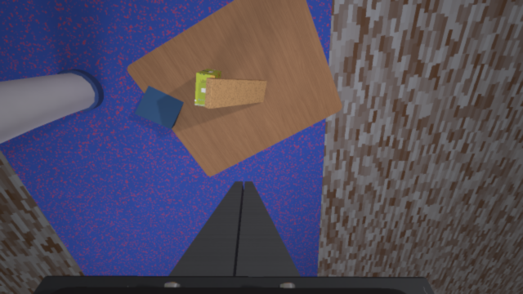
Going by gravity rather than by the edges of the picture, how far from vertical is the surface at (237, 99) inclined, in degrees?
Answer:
38
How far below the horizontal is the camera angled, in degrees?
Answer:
65
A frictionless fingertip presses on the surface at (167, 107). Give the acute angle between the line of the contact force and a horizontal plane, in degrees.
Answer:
66
